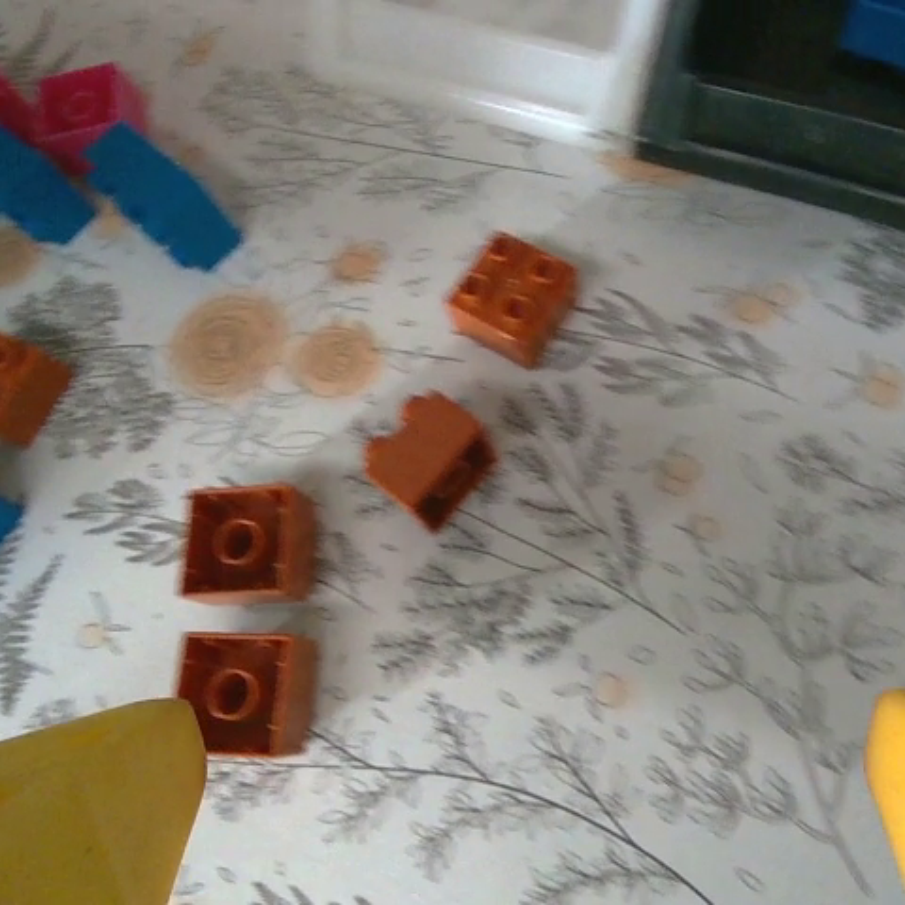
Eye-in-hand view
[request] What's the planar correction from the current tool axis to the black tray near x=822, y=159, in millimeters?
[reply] 88 millimeters to the right; 59 millimeters up
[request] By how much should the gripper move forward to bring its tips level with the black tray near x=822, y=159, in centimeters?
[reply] Roughly 16.2 centimeters
